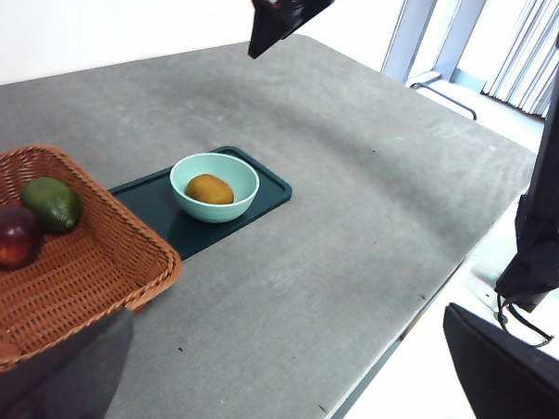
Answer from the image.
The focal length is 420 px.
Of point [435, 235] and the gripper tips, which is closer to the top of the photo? point [435, 235]
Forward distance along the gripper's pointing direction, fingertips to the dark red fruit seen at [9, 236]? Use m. about 0.295 meters
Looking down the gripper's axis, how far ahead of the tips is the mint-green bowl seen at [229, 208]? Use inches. about 16.6 inches
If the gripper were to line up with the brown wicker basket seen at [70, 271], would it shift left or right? left
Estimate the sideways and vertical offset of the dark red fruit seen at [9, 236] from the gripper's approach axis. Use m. left by 0.290 meters, down by 0.101 meters
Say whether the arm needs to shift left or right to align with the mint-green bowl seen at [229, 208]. left
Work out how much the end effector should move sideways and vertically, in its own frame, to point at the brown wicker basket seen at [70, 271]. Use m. left by 0.249 meters, down by 0.155 meters
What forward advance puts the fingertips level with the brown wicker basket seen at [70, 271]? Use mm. about 320 millimeters
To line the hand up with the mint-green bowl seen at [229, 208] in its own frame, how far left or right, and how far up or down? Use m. left by 0.081 meters, down by 0.115 meters
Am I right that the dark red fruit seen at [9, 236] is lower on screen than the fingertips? no
